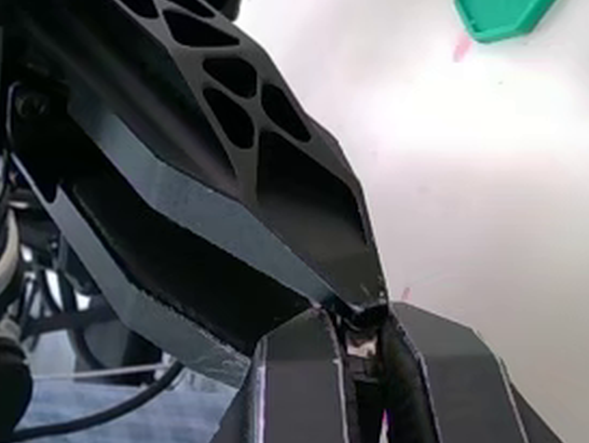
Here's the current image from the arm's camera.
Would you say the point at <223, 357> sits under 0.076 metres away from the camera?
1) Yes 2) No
2

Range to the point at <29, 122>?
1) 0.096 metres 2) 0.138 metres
2

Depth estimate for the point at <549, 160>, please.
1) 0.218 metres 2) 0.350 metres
1

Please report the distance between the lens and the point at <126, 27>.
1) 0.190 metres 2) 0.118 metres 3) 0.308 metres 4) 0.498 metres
2

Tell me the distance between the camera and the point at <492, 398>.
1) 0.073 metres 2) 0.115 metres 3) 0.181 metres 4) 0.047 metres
1

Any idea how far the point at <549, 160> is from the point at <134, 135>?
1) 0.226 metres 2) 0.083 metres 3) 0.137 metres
3

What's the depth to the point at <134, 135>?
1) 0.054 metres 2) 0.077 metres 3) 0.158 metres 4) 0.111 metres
4

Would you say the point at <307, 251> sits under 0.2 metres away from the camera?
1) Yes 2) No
1

